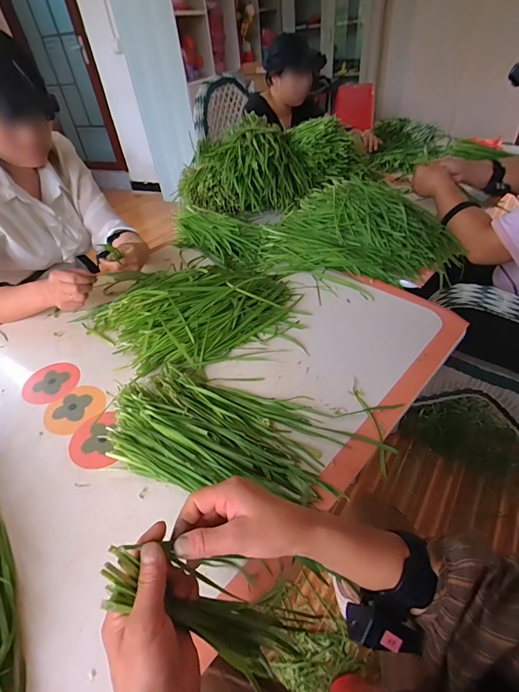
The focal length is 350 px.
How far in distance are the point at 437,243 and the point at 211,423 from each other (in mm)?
680

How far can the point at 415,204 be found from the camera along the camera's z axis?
3.382 ft

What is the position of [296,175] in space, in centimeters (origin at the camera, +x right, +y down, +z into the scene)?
(10.6, -48.3, 100.1)

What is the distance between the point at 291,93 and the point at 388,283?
1065 mm

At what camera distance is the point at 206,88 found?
1.566 meters

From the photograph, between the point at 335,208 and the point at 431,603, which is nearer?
the point at 431,603

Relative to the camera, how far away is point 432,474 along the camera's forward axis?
1182mm

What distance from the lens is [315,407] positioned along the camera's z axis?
1.773 ft

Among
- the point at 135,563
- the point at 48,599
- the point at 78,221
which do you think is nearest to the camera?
the point at 135,563

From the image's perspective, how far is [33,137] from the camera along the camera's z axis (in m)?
0.713

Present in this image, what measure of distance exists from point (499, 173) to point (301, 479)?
1.106m

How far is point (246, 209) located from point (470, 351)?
0.777 metres

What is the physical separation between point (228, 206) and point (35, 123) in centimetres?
48.8

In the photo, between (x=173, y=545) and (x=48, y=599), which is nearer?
(x=173, y=545)

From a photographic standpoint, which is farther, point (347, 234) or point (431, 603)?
point (347, 234)

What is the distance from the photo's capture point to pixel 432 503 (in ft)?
3.691

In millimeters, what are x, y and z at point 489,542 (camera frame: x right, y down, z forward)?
(679, 579, 1042)

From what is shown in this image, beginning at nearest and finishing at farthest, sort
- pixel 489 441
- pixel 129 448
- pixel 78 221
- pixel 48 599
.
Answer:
1. pixel 48 599
2. pixel 129 448
3. pixel 78 221
4. pixel 489 441

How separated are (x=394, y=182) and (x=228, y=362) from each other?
0.996m

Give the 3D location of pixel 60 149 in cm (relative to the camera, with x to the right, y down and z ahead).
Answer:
(-50.4, -49.7, 89.2)

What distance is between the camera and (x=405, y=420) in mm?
1323

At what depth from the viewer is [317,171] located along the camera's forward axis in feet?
3.469

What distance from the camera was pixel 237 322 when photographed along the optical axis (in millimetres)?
664
